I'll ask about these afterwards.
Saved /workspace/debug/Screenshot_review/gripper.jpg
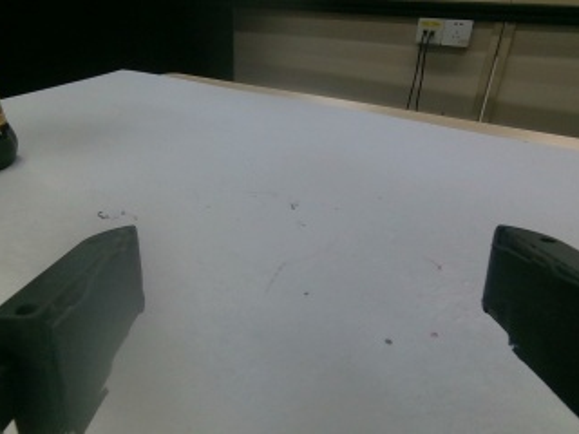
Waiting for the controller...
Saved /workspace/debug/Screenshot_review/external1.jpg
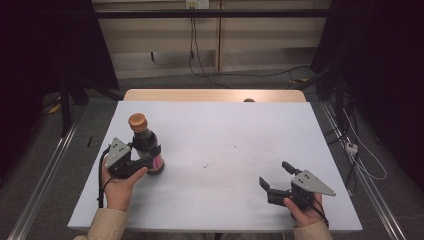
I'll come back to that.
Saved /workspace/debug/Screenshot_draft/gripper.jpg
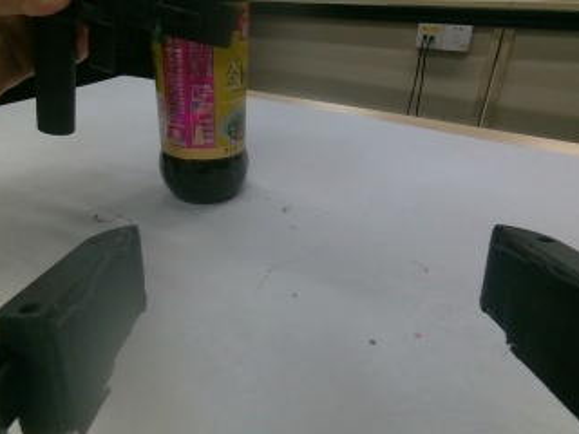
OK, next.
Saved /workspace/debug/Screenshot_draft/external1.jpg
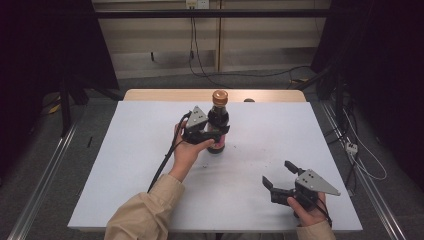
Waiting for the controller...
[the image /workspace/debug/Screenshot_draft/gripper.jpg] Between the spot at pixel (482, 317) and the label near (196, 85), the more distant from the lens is the label near (196, 85).
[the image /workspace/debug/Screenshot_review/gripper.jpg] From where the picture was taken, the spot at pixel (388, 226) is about 253 millimetres away.
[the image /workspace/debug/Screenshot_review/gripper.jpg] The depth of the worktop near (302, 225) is 255 millimetres.
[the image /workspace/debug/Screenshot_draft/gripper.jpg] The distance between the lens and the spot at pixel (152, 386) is 161 millimetres.
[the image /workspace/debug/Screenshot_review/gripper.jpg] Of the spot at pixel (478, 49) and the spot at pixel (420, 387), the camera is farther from the spot at pixel (478, 49).
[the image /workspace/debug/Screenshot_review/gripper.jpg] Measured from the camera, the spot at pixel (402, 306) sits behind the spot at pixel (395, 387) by 38 millimetres.
